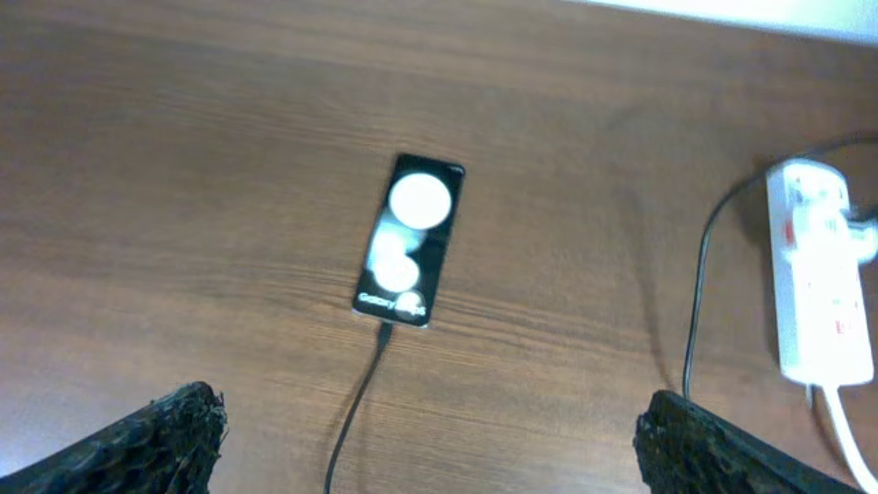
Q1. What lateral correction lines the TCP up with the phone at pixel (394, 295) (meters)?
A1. Left 0.039 m.

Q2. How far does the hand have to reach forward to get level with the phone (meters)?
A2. 0.275 m.

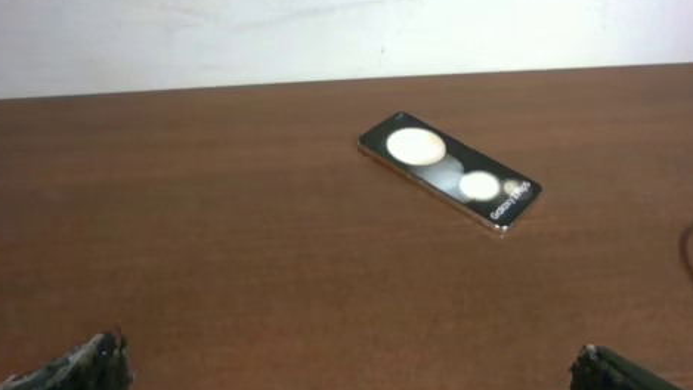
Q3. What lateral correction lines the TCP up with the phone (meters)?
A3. Right 0.088 m.

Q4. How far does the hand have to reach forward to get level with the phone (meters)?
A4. 0.329 m.

